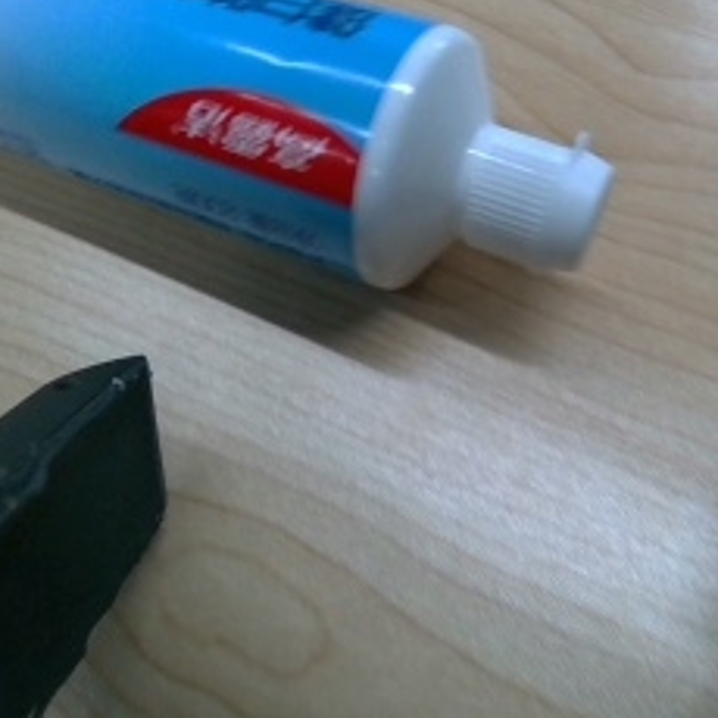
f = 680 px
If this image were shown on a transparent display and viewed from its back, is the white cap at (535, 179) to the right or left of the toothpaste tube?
Left

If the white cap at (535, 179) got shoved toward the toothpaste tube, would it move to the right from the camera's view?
No

